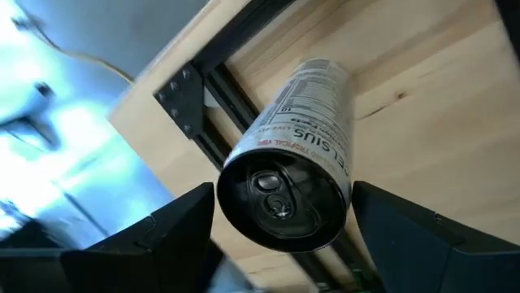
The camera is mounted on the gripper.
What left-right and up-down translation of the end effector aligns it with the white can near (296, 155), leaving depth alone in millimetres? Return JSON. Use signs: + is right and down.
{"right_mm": 2, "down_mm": -22}
